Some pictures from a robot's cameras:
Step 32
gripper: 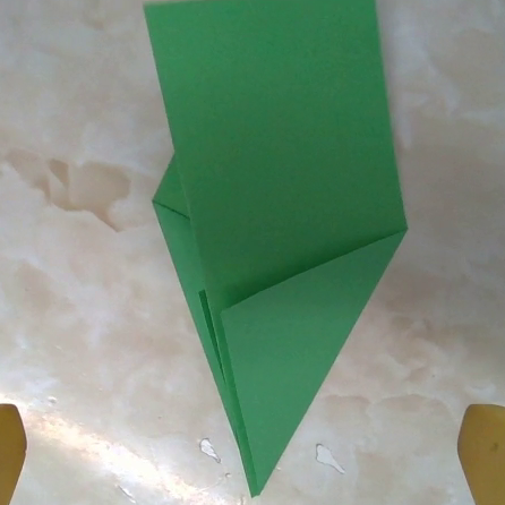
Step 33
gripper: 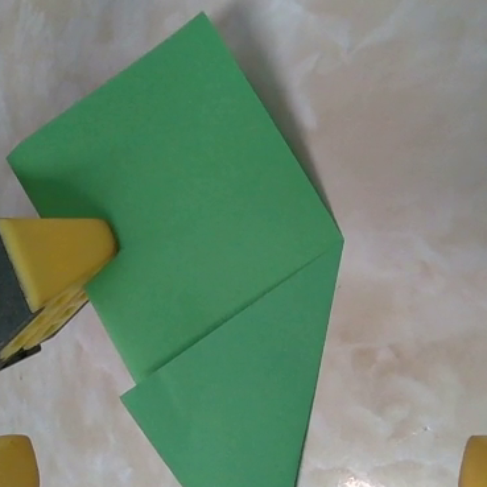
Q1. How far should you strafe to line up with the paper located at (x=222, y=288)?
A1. 0.009 m left

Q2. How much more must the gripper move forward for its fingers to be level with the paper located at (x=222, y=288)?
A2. approximately 0.094 m

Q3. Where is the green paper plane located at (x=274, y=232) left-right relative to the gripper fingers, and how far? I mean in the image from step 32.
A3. 0.013 m right

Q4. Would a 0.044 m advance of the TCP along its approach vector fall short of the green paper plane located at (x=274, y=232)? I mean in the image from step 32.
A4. yes

